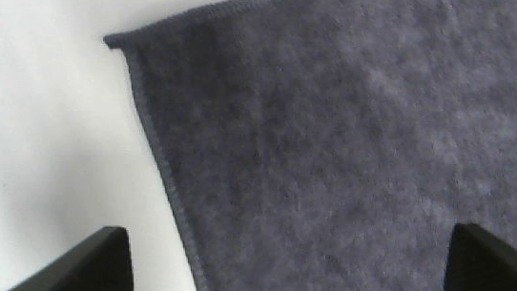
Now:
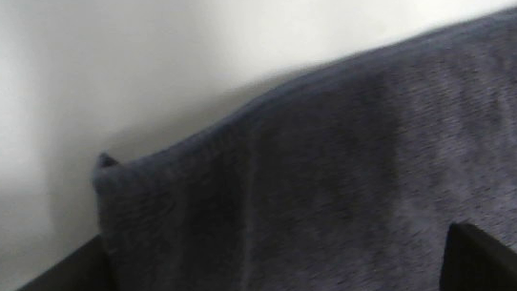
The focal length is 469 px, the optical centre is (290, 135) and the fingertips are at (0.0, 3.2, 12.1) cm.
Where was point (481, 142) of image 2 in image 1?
[433, 32]
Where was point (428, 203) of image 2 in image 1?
[398, 75]
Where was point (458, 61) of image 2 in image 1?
out of view
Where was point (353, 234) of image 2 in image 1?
[344, 91]
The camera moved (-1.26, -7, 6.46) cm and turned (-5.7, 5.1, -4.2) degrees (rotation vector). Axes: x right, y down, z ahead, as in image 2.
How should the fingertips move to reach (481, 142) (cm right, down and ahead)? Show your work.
In image 1: (433, 32)
Lens distortion: small
Without the rotation = (433, 32) rotated by (5.7, -5.1, 4.2) degrees = (400, -6)
Parallax in y = -6 − 142 = -148 px
Pixels from centre = -6 − 135 = -141 px
Depth = (focal length × move down − pixels from centre × move ahead) ÷ parallax = (469 × (-7) − (-141) × 6.46) ÷ (-148) = (-3283 − (-910.86)) ÷ (-148) = -2372.14 ÷ (-148) = 16.0 cm
Right of the camera = (x − centre x) × depth ÷ focal length = (481 − 290) × 16.0 ÷ 469 = 6.5 cm
Down from the camera = (y − centre y) × depth ÷ focal length = (142 − 135) × 16.0 ÷ 469 = 0.2 cm
Offset = (right, down, depth) − fingertips = (6.5, 0.2, 16.0) − (0.0, 3.2, 12.1) = (6.5, -3.0, 3.9) cm
If I closed now, would that point be between the fingertips? no
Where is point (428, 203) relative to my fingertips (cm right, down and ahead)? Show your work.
In image 1: (398, 75)
Lens distortion: small
Without the rotation = (398, 75) rotated by (5.7, -5.1, 4.2) degrees = (362, 35)
Parallax in y = 35 − 203 = -168 px
Pixels from centre = 35 − 135 = -100 px
Depth = (focal length × move down − pixels from centre × move ahead) ÷ parallax = (469 × (-7) − (-100) × 6.46) ÷ (-168) = (-3283 − (-646)) ÷ (-168) = -2637 ÷ (-168) = 15.7 cm
Right of the camera = (x − centre x) × depth ÷ focal length = (428 − 290) × 15.7 ÷ 469 = 4.6 cm
Down from the camera = (y − centre y) × depth ÷ focal length = (203 − 135) × 15.7 ÷ 469 = 2.3 cm
Offset = (right, down, depth) − fingertips = (4.6, 2.3, 15.7) − (0.0, 3.2, 12.1) = (4.6, -0.9, 3.6) cm
If I closed now, would that point be between the fingertips? no
